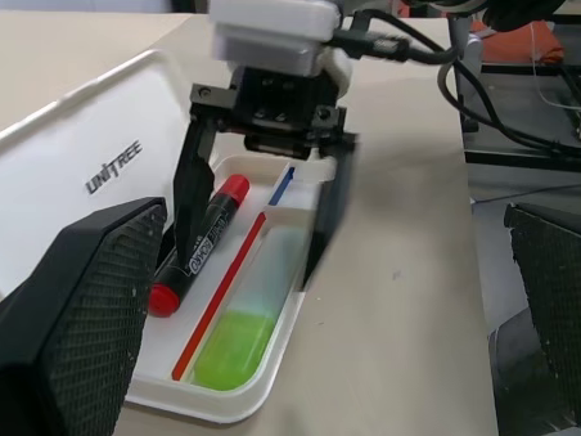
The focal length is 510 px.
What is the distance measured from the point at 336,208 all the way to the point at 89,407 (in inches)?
7.44

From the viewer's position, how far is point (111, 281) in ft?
0.251

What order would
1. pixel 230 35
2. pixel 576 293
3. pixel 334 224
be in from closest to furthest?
pixel 576 293, pixel 230 35, pixel 334 224

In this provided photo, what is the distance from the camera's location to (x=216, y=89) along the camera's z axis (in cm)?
23.2

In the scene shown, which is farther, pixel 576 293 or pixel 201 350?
pixel 201 350

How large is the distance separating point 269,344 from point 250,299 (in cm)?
3.3

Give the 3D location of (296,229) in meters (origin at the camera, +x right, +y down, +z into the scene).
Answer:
(0.004, 0.007, 0.303)

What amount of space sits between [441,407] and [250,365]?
80 millimetres

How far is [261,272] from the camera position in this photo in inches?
10.72

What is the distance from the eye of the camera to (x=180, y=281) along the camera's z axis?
255mm

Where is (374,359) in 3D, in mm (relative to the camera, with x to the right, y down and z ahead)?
(37, 62, 226)

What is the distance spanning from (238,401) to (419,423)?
7.1cm

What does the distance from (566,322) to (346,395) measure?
144mm

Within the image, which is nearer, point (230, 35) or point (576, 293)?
point (576, 293)

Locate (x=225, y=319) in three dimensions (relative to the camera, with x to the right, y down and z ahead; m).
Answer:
(-0.030, 0.048, 0.243)

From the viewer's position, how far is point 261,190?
1.122 feet

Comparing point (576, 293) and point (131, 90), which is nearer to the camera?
point (576, 293)

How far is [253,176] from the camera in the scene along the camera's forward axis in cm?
35.1

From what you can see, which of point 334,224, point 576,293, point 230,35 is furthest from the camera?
point 334,224

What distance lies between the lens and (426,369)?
0.221m

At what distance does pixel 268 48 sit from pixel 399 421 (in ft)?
0.505

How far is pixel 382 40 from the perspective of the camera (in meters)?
0.197

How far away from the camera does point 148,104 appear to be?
278mm
